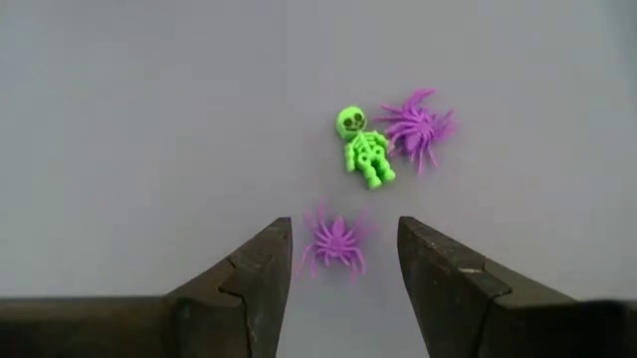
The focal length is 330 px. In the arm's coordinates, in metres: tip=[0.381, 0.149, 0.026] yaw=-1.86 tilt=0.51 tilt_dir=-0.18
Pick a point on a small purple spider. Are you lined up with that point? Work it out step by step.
Small purple spider: at (421, 128)
Where the gripper would land: (348, 232)
Error right in the image: about 0.030 m
Error up in the image: about 0.042 m
Image right, in the arm's axes = (cos(yaw), sin(yaw)) = (cos(-1.86), sin(-1.86)) = (-0.285, -0.958)
Image up, in the arm's axes = (-sin(yaw), cos(yaw)) = (0.958, -0.285)
Move = error right * image right + error up * image up = 0.030 * (-0.285, -0.958) + 0.042 * (0.958, -0.285) = (0.032, -0.041) m
New position = tip + move = (0.381, 0.149) + (0.032, -0.041) = (0.413, 0.108) m
Distance to move = sqrt(0.032^2 + (-0.041)^2) = 0.052 m
Lined up (within 0.02 m)? 0.052 >= 0.02, so no
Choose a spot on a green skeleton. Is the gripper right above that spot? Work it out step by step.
Green skeleton: at (365, 148)
Where the gripper would land: (348, 232)
Error right in the image: about 0.007 m
Error up in the image: about 0.033 m
Image right, in the arm's axes = (cos(yaw), sin(yaw)) = (cos(-1.86), sin(-1.86)) = (-0.285, -0.958)
Image up, in the arm's axes = (-sin(yaw), cos(yaw)) = (0.958, -0.285)
Move = error right * image right + error up * image up = 0.007 * (-0.285, -0.958) + 0.033 * (0.958, -0.285) = (0.030, -0.016) m
New position = tip + move = (0.381, 0.149) + (0.030, -0.016) = (0.411, 0.133) m
Distance to move = sqrt(0.030^2 + (-0.016)^2) = 0.034 m
Lined up (within 0.02 m)? 0.034 >= 0.02, so no
